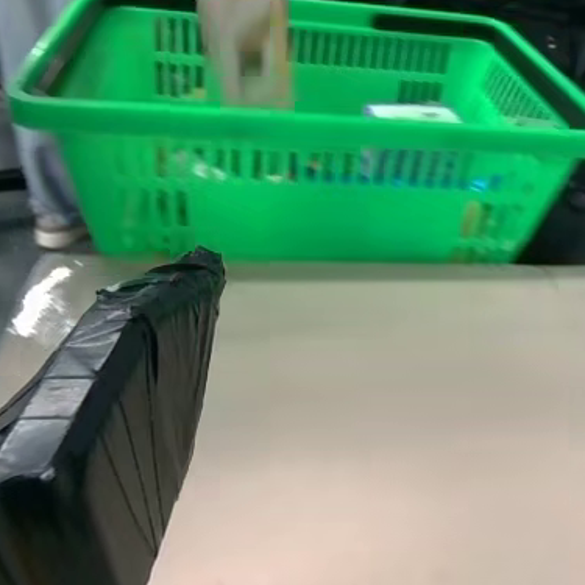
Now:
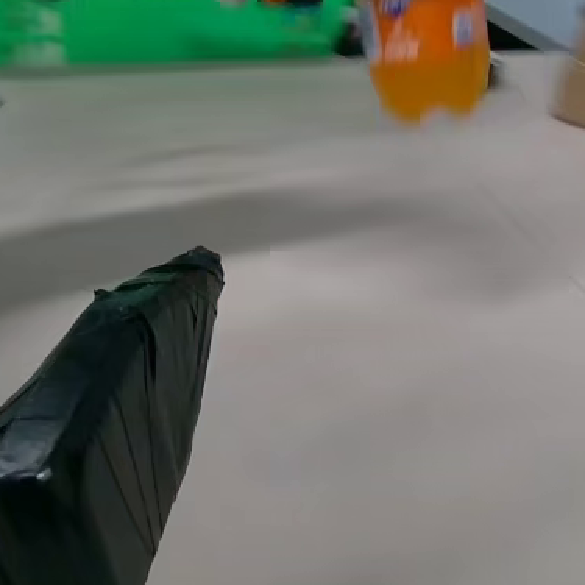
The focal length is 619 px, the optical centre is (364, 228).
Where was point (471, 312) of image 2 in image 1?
out of view
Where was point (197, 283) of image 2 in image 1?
on the gripper
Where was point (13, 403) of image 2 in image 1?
on the gripper
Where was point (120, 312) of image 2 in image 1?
on the gripper
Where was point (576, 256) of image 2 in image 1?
out of view
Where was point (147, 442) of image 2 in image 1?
on the gripper
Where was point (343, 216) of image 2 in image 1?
out of view
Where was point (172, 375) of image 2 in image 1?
on the gripper
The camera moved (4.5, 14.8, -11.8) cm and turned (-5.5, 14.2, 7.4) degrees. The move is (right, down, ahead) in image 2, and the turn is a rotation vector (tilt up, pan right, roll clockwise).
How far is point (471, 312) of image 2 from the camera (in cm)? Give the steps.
Same point in image 1: out of view, so can't triangulate
Depth by eye ≈ 35.1 cm
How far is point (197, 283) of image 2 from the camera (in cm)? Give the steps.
Same point in image 1: it moves with the camera, so can't triangulate
Depth by eye ≈ 9.0 cm
